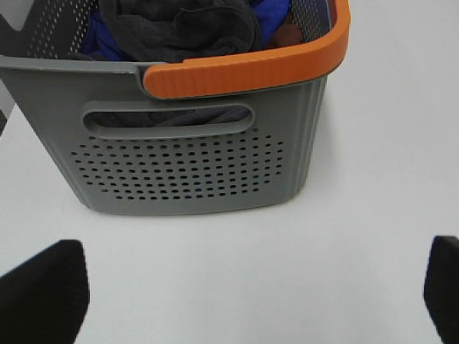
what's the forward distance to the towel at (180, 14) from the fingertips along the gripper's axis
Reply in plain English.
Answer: 15.7 in from the fingertips.
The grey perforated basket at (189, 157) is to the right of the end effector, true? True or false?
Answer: false
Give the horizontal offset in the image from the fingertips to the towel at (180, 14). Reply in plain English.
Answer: About 3.1 in left.
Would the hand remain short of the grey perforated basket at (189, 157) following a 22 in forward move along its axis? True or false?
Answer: false
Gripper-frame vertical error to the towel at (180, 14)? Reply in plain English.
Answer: Should be 1.9 in up.
